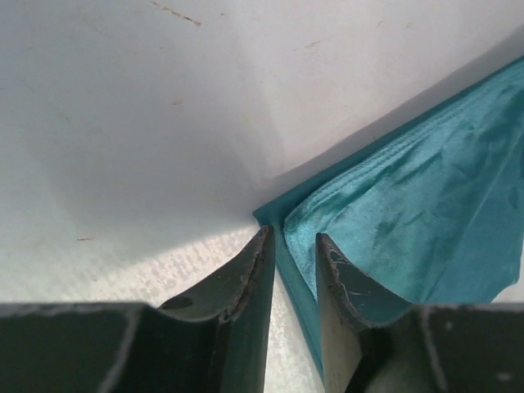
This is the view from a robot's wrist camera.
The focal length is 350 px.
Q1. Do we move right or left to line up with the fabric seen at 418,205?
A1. Right.

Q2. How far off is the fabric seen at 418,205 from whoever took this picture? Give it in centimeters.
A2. About 21.4 centimetres.

